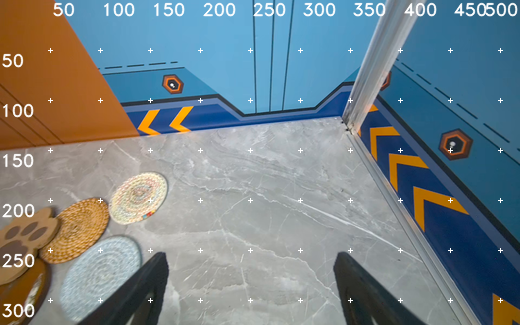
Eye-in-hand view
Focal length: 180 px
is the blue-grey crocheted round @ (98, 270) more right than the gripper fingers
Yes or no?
No

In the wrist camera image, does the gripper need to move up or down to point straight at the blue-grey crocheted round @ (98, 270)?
Down

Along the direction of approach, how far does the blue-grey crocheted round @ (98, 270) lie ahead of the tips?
12 cm

